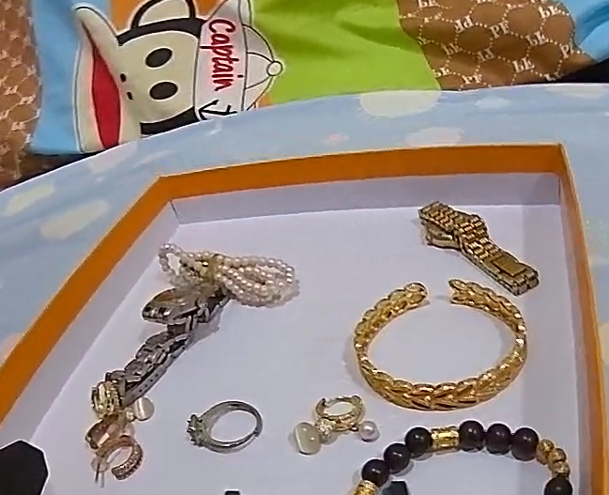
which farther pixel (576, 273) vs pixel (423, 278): pixel (423, 278)
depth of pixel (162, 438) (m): 0.19
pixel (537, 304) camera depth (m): 0.21
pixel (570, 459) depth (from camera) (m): 0.14
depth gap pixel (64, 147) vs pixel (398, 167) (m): 0.30
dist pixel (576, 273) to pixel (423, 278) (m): 0.06
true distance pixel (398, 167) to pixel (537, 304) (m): 0.10
